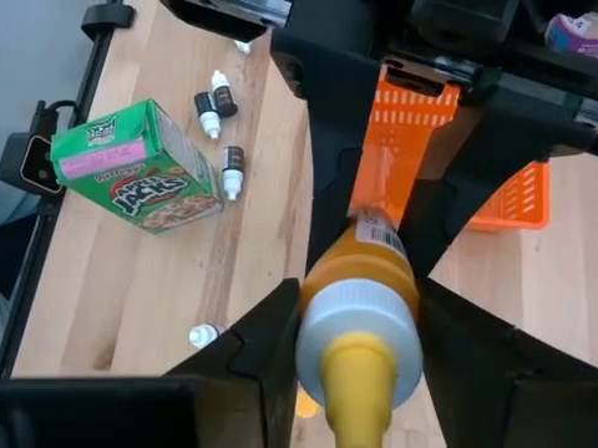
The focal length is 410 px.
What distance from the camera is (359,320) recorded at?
8.1cm

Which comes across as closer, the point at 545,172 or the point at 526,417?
the point at 526,417

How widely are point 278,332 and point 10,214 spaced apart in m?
0.853

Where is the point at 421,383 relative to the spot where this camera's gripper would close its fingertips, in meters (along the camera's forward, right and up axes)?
(0.191, 0.078, -0.102)

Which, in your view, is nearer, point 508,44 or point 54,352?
point 508,44

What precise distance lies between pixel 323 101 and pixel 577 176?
0.311 meters

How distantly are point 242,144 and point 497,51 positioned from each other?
302mm

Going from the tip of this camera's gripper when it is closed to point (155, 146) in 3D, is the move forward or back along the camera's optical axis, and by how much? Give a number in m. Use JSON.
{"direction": "forward", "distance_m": 0.149}

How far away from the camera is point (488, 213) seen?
32.1cm

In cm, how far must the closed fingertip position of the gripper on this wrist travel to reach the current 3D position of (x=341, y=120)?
4.8

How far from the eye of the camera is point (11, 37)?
165.9 centimetres

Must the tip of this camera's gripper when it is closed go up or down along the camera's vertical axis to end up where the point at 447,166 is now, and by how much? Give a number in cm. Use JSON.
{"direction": "up", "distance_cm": 3.6}

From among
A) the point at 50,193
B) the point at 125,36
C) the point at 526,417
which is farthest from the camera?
the point at 125,36

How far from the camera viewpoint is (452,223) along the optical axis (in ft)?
0.381

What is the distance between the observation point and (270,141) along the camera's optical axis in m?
0.382

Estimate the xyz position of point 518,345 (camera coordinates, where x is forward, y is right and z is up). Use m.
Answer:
(0.067, 0.037, -0.021)

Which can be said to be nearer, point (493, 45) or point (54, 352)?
point (493, 45)

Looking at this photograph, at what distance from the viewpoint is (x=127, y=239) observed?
0.377 m

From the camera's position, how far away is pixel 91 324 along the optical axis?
359 millimetres

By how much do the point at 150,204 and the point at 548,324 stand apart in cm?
32.1

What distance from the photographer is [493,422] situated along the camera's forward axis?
64mm

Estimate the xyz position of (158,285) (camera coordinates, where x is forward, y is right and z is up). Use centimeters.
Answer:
(35.9, -12.3, -5.4)

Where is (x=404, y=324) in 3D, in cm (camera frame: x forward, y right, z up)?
(8.1, 2.1, -2.0)

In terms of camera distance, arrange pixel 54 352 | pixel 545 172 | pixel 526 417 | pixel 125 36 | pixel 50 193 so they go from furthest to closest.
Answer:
pixel 125 36 → pixel 50 193 → pixel 54 352 → pixel 545 172 → pixel 526 417

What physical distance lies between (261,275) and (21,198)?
619mm

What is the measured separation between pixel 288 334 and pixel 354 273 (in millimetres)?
23

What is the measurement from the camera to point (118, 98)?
426 mm
